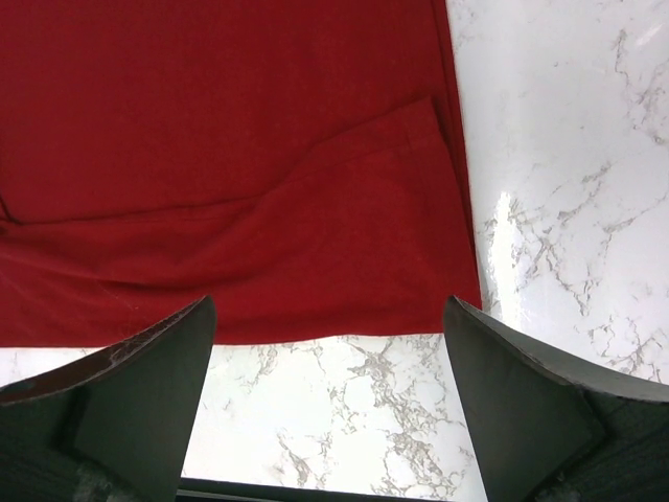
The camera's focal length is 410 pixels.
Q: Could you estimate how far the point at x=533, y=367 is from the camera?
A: 0.084 m
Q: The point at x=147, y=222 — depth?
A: 0.328 m
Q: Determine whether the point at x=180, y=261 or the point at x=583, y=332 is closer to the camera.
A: the point at x=583, y=332
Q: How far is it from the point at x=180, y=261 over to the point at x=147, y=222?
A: 0.042 m
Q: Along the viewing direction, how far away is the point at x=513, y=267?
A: 0.263 m
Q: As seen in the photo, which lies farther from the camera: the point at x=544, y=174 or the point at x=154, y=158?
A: the point at x=154, y=158
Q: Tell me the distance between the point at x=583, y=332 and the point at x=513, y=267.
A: 0.060 m
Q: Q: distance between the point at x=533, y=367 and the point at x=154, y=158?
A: 0.309 m
